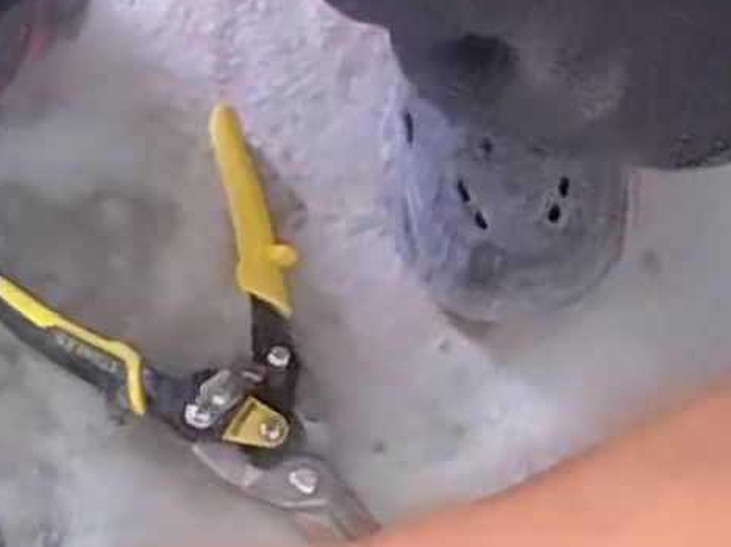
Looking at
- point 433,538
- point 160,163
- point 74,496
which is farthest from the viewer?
point 160,163

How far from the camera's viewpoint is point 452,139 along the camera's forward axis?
49.3cm

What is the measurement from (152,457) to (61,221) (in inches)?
5.08

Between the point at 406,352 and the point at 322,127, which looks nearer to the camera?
the point at 406,352

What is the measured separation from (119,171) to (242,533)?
19.5cm

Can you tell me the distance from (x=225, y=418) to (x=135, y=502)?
5.8 cm

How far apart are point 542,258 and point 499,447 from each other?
0.288 feet

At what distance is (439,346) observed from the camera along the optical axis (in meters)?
0.507

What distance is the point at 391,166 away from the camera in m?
0.538

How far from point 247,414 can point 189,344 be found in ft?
0.198

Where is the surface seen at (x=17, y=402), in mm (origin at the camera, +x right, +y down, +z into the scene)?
(-158, 59, 485)

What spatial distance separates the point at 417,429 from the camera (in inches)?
19.32

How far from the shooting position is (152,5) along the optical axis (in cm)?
58.7

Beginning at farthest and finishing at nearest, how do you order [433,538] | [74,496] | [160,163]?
1. [160,163]
2. [74,496]
3. [433,538]

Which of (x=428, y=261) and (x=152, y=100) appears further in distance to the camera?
(x=152, y=100)

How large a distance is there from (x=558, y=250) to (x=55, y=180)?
0.250 meters

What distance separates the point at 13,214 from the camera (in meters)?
0.521

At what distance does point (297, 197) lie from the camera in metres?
0.536

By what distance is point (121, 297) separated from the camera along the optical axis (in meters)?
0.512

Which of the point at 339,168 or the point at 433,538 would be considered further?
the point at 339,168

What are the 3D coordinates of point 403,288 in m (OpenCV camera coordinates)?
(0.019, 0.007, 0.518)

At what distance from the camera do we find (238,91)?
560 millimetres

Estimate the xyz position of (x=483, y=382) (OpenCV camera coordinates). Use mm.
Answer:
(55, 50, 500)
